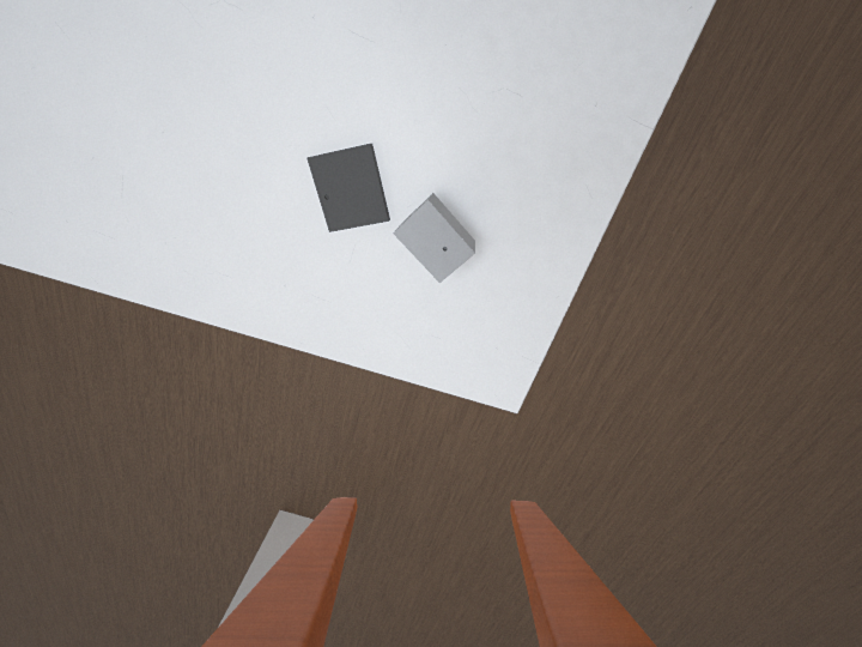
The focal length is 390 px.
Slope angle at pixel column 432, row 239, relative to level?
about 0 degrees

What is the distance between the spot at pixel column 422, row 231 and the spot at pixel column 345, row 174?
about 11 cm

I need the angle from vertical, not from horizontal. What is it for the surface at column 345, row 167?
about 90 degrees

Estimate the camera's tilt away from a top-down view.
about 26 degrees

